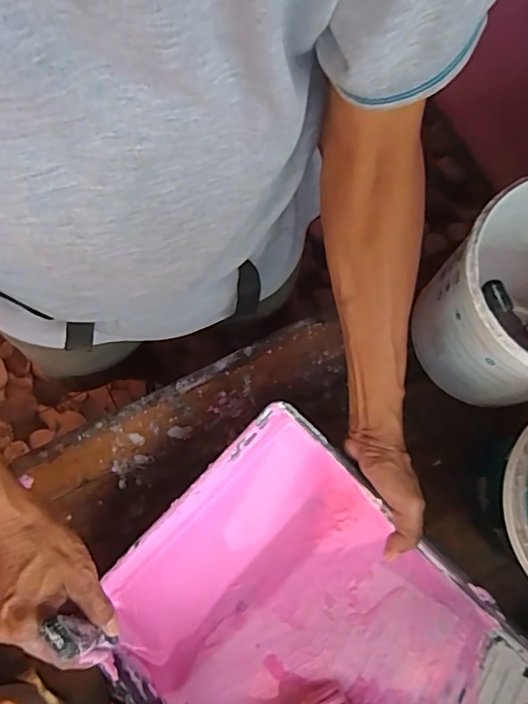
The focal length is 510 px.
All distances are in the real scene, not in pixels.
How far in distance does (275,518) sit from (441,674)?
19.4 cm

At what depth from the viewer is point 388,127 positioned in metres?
0.326

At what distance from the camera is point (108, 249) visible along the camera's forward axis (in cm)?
32.3

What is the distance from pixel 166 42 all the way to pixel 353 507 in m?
0.401

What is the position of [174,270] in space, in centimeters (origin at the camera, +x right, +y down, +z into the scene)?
(-6.3, -5.6, 36.2)

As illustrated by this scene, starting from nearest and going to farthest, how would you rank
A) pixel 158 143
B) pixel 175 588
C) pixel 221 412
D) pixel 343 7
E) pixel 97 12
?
pixel 97 12 → pixel 343 7 → pixel 158 143 → pixel 175 588 → pixel 221 412

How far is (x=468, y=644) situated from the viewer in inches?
16.84

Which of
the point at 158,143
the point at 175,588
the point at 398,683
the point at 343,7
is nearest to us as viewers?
the point at 343,7

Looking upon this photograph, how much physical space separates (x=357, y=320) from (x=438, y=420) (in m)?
0.228

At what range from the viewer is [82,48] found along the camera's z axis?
0.229 m

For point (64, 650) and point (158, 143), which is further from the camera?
point (64, 650)

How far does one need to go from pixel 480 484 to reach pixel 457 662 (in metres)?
0.169

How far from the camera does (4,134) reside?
0.820 ft

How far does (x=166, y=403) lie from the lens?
583mm

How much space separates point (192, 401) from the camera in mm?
582

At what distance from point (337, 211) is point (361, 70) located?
0.129 m

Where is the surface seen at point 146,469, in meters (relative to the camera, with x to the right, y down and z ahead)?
(-0.129, 0.131, 0.565)

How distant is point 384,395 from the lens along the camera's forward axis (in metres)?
0.424

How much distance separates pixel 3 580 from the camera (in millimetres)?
361

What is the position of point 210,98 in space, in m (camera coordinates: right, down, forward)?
(-0.027, -0.129, 0.267)

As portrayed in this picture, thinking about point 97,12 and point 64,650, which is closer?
point 97,12

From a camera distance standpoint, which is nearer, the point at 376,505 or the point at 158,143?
the point at 158,143

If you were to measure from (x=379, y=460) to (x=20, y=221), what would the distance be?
314 millimetres
